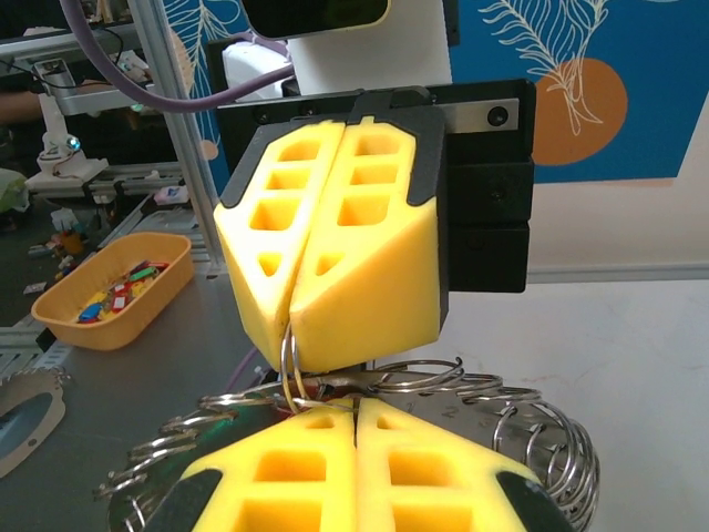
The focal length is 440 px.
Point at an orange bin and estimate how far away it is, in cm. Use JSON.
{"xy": [58, 309], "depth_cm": 67.7}
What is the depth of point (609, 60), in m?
0.603
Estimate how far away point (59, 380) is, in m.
0.593
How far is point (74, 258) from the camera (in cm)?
255.7
